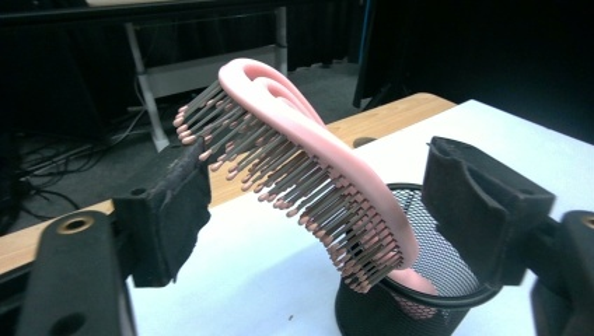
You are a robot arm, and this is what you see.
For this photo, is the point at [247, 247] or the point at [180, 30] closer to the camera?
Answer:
point at [247, 247]
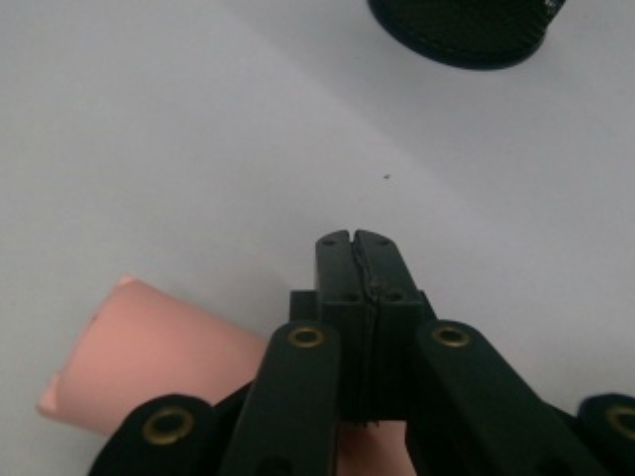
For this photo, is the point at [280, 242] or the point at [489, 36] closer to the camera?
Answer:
point at [280, 242]
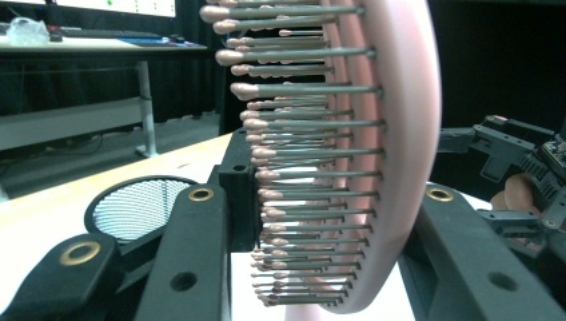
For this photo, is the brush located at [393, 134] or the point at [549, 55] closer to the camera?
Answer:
brush located at [393, 134]
